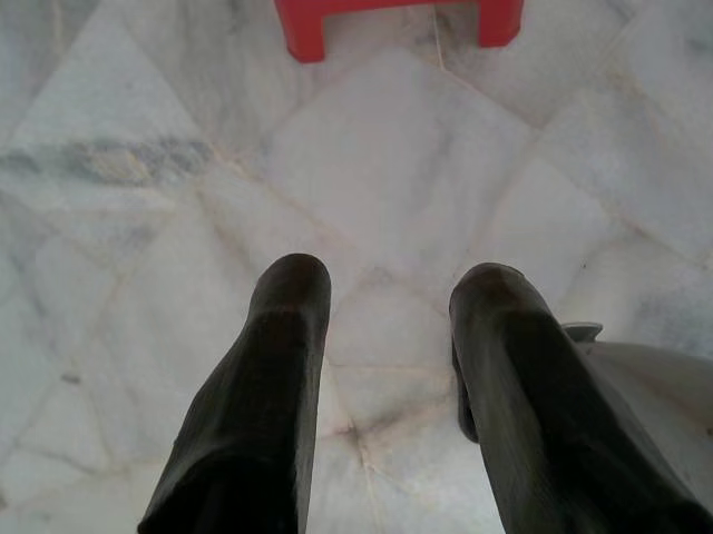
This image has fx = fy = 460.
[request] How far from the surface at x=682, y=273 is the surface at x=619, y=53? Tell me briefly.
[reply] About 328 millimetres apart.
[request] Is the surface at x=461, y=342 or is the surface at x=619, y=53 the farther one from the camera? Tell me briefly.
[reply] The surface at x=619, y=53, by depth.
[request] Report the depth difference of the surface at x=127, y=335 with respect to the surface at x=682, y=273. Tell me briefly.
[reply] 95 millimetres more distance.
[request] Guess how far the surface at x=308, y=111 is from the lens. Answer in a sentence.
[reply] That's 699 millimetres.
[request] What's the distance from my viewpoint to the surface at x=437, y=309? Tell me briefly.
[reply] 659 millimetres, roughly.
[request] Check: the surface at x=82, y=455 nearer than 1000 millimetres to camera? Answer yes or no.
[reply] Yes.
